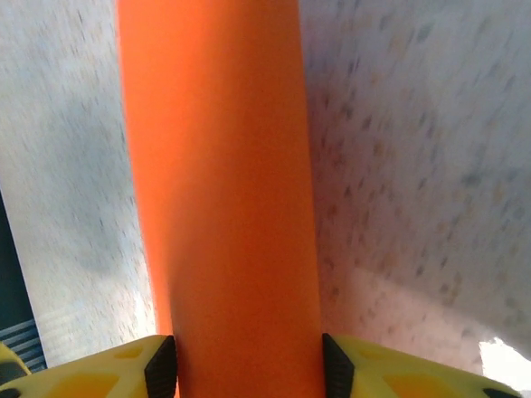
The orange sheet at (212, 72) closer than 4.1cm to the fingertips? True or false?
false
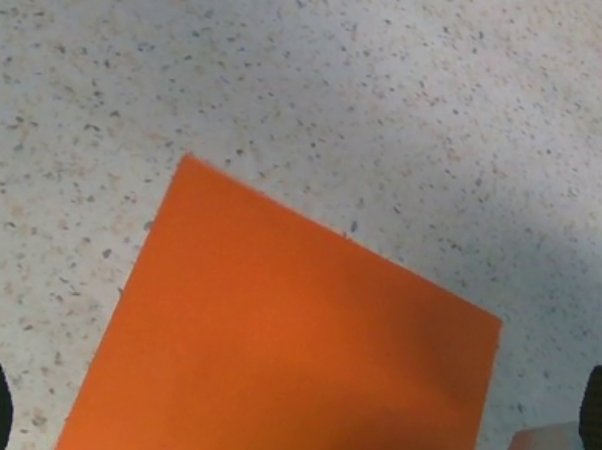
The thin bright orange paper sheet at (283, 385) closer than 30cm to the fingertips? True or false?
true
